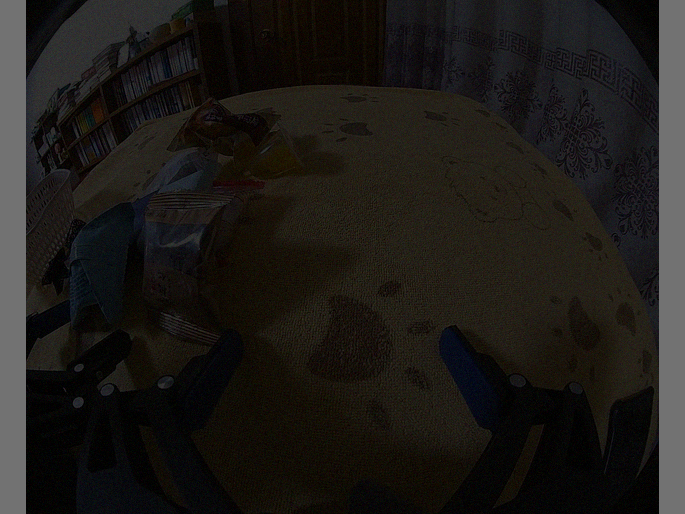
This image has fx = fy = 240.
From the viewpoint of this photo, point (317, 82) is 1026 mm away.
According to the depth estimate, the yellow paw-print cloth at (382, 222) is 158 mm from the camera.
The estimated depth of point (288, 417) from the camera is 88 mm.
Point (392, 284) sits 130 mm from the camera.
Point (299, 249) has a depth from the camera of 146 mm.
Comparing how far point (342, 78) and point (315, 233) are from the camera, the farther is point (342, 78).
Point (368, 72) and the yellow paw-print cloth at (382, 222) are 1246 mm apart.
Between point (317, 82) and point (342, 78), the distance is 132 mm.
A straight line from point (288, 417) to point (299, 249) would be 95 mm long.
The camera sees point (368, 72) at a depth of 968 mm.
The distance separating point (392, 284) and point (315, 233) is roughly 59 mm.
